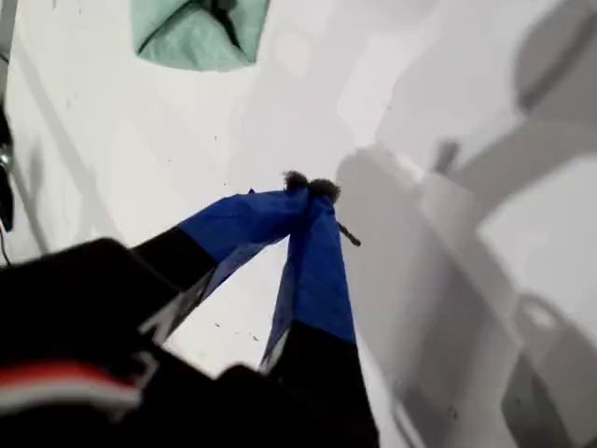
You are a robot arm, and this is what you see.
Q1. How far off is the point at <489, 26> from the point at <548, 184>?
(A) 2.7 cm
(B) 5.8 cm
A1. B

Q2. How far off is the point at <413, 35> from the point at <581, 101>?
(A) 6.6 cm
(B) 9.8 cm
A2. A

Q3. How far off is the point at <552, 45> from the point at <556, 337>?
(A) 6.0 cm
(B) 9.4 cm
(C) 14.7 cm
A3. B

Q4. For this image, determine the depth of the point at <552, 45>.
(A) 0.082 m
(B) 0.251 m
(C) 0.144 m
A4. C

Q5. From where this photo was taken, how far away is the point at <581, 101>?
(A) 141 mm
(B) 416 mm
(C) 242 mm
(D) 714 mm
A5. A

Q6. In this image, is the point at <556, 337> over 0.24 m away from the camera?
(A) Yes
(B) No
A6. B

